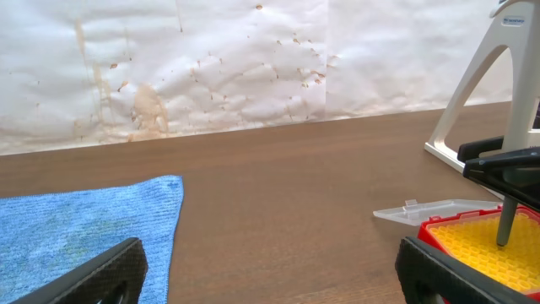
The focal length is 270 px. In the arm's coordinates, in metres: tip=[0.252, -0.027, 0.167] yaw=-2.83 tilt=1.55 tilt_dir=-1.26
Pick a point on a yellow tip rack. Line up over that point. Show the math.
Yellow tip rack: pixel (489, 250)
Where the gripper would land: below the image
Gap right in the image ≈ 0.189 m
Gap up in the image ≈ 0.114 m
Image right, in the arm's axes = (cos(yaw), sin(yaw)) = (cos(-2.83), sin(-2.83)) = (-0.952, -0.307)
Image up, in the arm's axes = (-sin(yaw), cos(yaw)) = (0.307, -0.952)
Move = gap right × image right + gap up × image up = 0.189 × (-0.952, -0.307) + 0.114 × (0.307, -0.952) = (-0.145, -0.167) m
Target = tip + move = (0.252, -0.027) + (-0.145, -0.167) = (0.107, -0.194) m
Length of the move = √((-0.145)² + (-0.167)²) = 0.221 m
Lined up already (within 0.02 m)? 0.221 ≥ 0.02, so no
